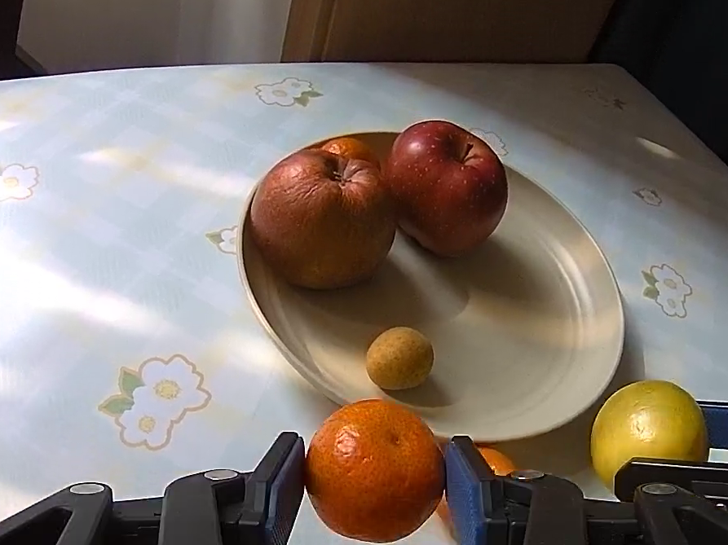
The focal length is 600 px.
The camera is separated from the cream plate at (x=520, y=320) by 293 millimeters.
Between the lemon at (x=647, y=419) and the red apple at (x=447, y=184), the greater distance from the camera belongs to the red apple.
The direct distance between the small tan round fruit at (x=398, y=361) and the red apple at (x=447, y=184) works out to 87 millimeters.
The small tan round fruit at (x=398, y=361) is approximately 27 millimeters in width.
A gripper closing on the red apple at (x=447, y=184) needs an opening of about 61 millimeters.
